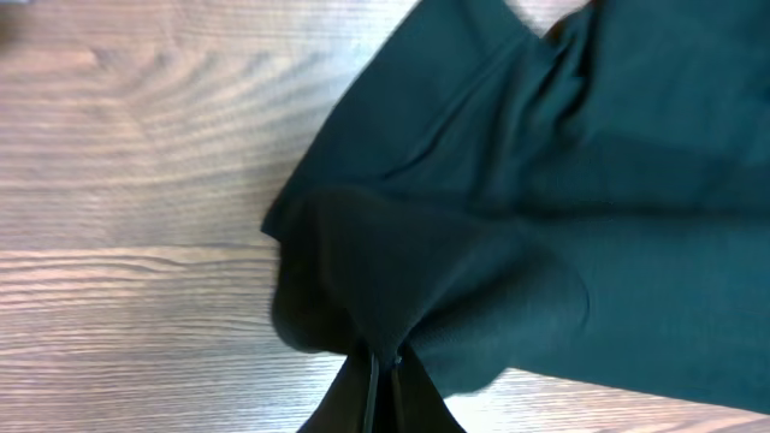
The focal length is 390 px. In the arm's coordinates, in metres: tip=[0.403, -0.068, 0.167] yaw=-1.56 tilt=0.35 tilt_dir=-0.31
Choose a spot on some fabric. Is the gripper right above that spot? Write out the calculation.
Fabric: pixel (517, 221)
Going straight down, the gripper lands at: (356, 236)
Offset right in the picture ~ 0.109 m
Offset up in the picture ~ 0.011 m
Picture right, in the arm's axes = (cos(yaw), sin(yaw)) = (cos(-1.56), sin(-1.56)) = (0.011, -1.000)
Picture up, in the arm's axes = (-sin(yaw), cos(yaw)) = (1.000, 0.011)
Move = offset right * picture right + offset up * picture up = 0.109 * (0.011, -1.000) + 0.011 * (1.000, 0.011) = (0.012, -0.109) m
Goal = tip + move = (0.403, -0.068) + (0.012, -0.109) = (0.415, -0.177) m
Distance to move = sqrt(0.012**2 + (-0.109)**2) = 0.110 m
Lined up (within 0.02 m)? 0.110 >= 0.02, so no
